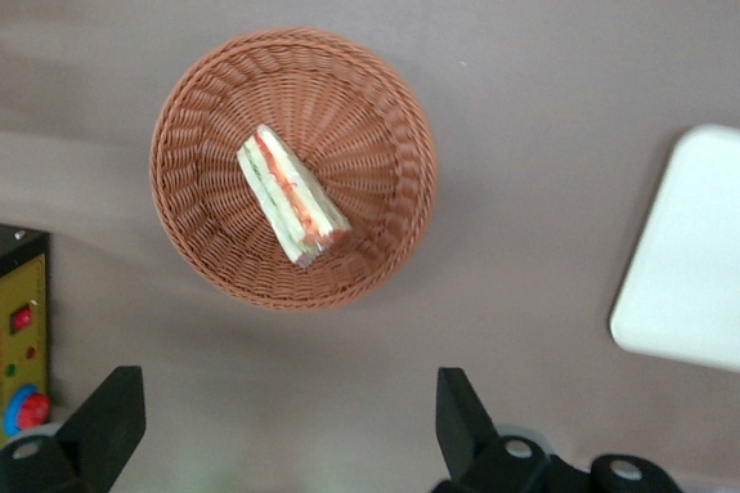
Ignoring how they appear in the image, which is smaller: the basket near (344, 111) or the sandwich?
The sandwich

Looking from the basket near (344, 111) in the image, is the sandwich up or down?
Down

